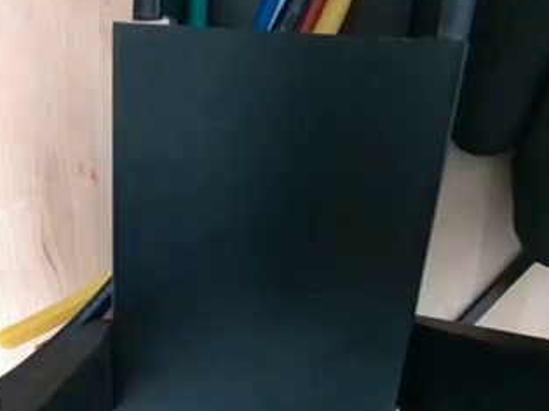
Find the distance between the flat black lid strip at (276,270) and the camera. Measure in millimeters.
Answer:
Around 88mm.
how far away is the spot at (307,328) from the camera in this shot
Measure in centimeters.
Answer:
I'd say 9.0cm.
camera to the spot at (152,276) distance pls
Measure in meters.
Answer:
0.088m or so.
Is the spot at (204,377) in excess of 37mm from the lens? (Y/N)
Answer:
Y
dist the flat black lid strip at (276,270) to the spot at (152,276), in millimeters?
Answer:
Somewhere around 20mm.
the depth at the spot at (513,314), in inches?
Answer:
About 5.6in from the camera.
